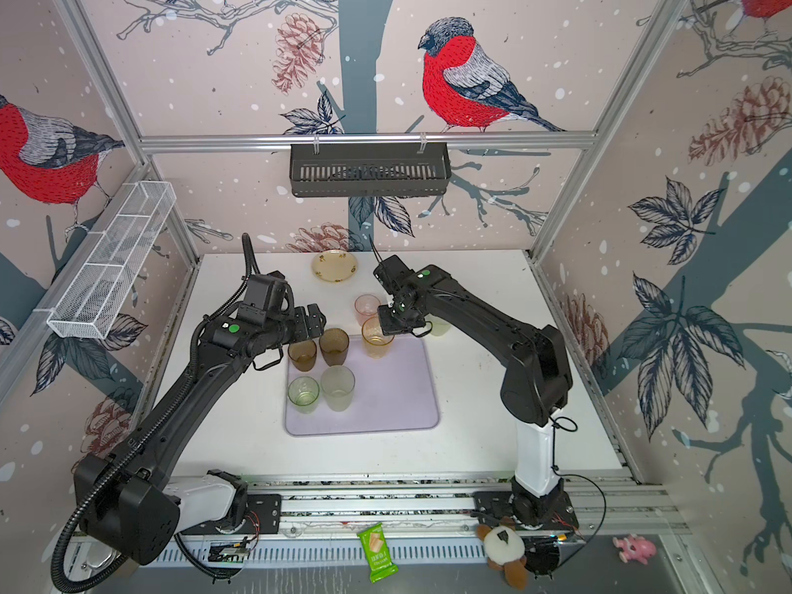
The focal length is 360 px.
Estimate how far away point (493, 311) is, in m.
0.58
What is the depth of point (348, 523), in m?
0.74
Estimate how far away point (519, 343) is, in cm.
52.0
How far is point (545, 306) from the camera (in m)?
1.09
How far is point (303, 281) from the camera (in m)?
1.16
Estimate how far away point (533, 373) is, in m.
0.50
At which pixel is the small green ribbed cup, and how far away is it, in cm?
(303, 392), 90.5 cm
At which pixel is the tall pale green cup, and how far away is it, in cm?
(338, 388), 90.7 cm
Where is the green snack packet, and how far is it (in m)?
(374, 543), 0.700 m
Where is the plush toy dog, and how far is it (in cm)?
(504, 545), 68.1 cm
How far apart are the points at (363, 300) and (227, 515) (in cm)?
58.8
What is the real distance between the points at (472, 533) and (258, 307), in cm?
63.0
